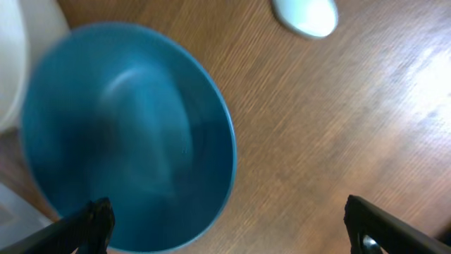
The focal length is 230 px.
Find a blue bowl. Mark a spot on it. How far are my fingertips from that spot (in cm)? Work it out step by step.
Where the fingertips would meet: pixel (222, 210), depth ≈ 9.5 cm
Blue bowl: pixel (129, 136), depth ≈ 22.5 cm
Forward = object depth − fingertip depth = 22.5 − 9.5 = 13.0 cm
Right of the fingertips ≈ -9.3 cm
Down from the fingertips ≈ -2.5 cm
Total distance = √(forward² + right² + down²) = √(13.0² + (-9.3)² + (-2.5)²) = 16.2 cm
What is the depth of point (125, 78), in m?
0.211
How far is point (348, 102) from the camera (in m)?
0.186
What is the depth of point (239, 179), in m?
0.217
